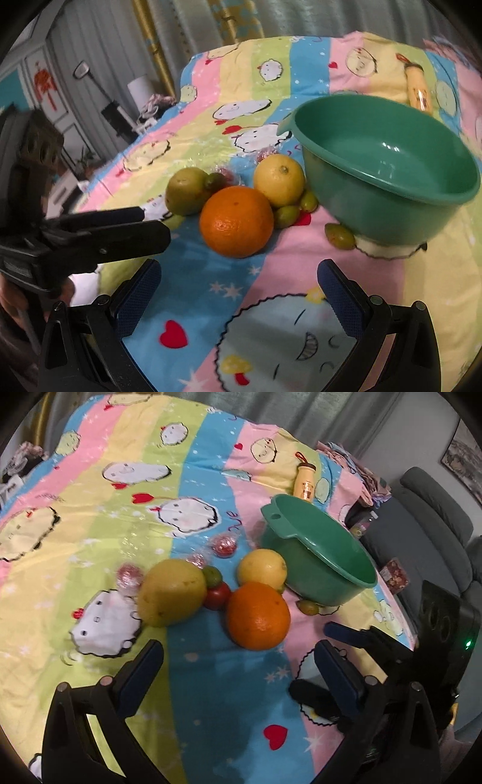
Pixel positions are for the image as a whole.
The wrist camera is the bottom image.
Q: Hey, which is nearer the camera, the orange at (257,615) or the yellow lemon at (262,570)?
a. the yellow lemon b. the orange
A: b. the orange
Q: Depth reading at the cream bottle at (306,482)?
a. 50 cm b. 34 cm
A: a. 50 cm
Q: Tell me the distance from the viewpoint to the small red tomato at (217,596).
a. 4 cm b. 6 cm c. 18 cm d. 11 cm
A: c. 18 cm
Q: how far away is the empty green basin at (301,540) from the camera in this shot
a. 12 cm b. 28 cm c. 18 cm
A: c. 18 cm
